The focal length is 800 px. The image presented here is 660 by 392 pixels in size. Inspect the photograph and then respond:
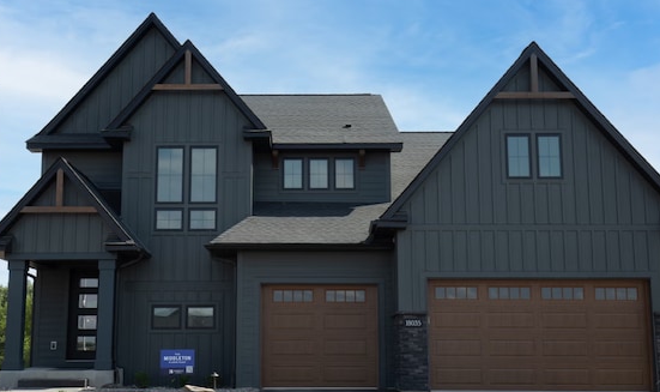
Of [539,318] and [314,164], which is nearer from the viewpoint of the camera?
[539,318]

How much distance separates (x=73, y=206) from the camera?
763 inches

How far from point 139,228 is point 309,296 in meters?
4.85

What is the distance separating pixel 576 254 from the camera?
60.7 feet

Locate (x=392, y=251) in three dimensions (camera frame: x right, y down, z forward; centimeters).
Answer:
(154, 136, 1966)

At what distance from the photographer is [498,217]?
18634 millimetres

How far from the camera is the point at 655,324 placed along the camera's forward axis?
59.6 feet

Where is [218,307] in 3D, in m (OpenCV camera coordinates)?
(-2.87, 2.87, 20.46)

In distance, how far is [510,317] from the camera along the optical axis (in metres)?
18.4

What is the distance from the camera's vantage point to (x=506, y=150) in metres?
19.0

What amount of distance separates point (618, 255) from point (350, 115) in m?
9.01

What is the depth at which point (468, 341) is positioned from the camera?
60.2 ft

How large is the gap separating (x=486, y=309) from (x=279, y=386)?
5348mm

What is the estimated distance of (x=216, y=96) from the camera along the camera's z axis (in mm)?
21268

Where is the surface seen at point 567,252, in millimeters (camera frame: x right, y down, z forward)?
(5523, 1312, 18518)

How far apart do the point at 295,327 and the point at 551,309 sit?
20.1 ft

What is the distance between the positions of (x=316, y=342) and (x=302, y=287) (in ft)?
4.59

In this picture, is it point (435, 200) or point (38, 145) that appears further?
point (38, 145)

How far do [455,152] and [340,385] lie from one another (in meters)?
6.29

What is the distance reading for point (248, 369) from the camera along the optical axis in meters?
19.2
